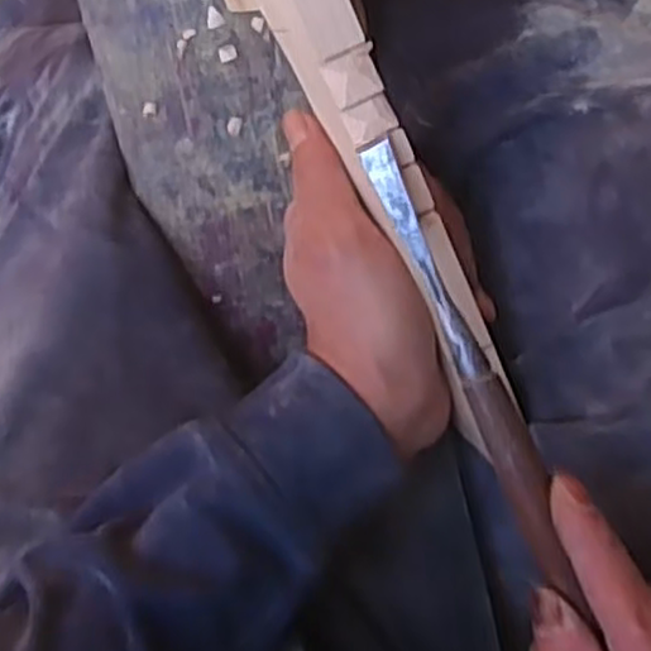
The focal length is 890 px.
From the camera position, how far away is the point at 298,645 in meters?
0.393

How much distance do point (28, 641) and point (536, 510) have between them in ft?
0.601

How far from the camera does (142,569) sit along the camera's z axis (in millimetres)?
345

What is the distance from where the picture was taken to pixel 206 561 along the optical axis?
0.344 metres

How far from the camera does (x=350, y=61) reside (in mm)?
323

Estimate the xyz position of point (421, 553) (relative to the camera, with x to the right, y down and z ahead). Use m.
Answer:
(0.041, 0.097, 0.430)

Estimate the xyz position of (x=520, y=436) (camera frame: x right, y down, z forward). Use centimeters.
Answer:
(6.7, 3.6, 33.1)

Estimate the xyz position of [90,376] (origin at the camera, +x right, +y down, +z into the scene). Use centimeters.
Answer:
(-11.7, 2.3, 44.1)

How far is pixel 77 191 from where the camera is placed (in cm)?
46.0

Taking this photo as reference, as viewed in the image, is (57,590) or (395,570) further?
(395,570)

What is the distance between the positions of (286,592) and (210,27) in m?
0.271

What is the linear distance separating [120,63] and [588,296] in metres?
0.263

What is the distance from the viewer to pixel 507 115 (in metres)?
0.369

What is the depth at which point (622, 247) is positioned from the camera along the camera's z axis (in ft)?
1.111

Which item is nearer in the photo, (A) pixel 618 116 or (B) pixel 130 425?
(A) pixel 618 116

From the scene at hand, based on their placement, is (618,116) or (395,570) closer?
(618,116)

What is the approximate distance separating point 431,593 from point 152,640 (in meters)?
0.140

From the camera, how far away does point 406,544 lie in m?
0.431

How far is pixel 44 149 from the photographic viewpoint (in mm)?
471

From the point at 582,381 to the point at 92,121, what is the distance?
286 millimetres

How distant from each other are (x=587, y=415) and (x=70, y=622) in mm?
208
